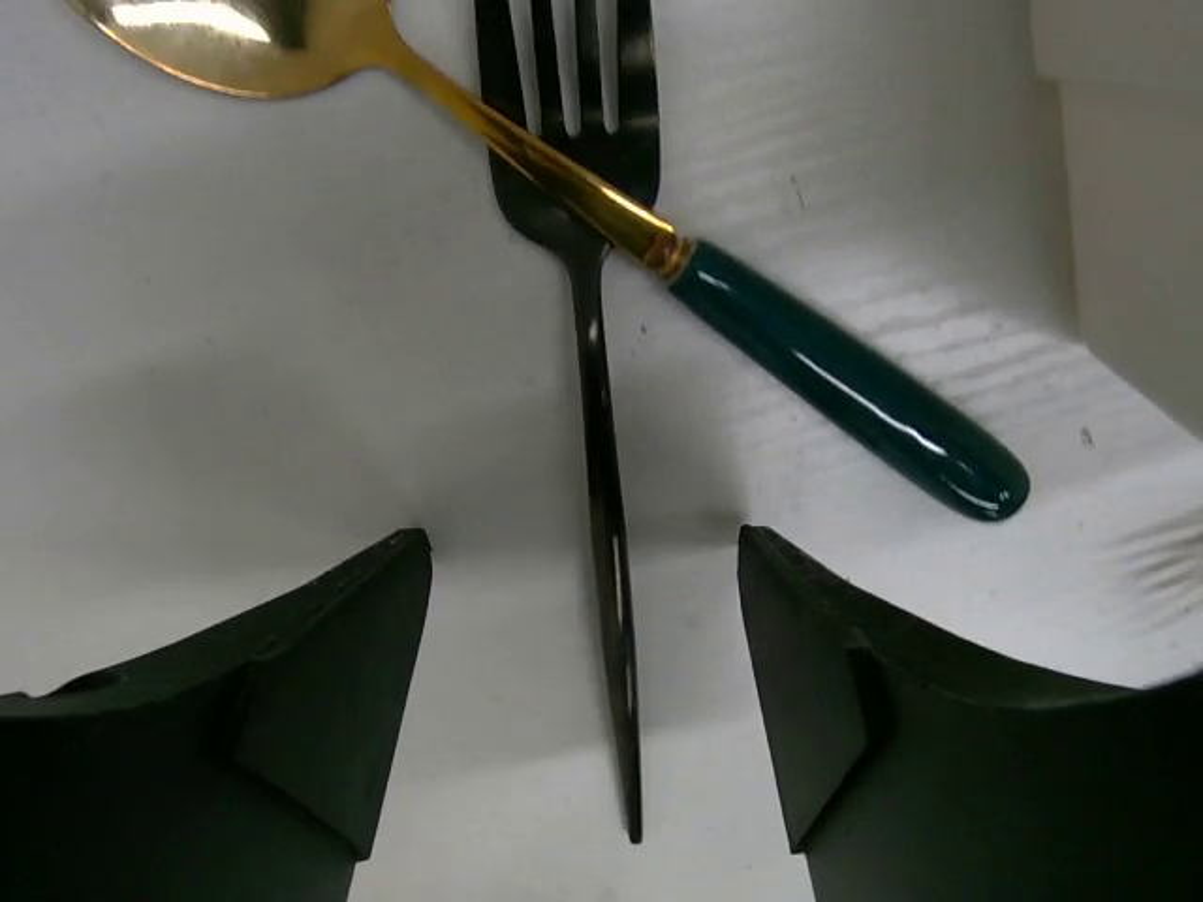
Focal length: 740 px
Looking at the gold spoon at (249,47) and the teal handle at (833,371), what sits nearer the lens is the gold spoon.
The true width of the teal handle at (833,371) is 14 mm.
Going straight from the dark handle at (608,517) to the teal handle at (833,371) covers 51 mm.
